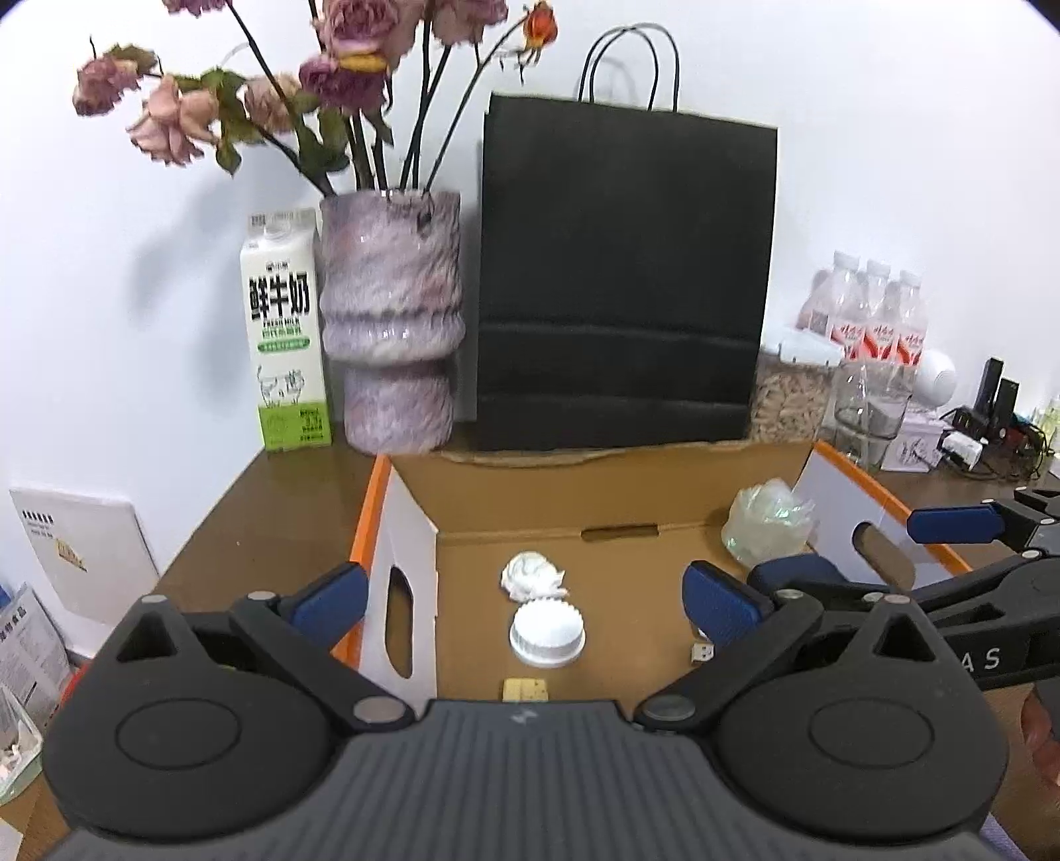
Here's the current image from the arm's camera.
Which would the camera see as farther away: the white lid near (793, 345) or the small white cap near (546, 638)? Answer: The white lid.
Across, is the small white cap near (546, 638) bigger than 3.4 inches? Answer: No.
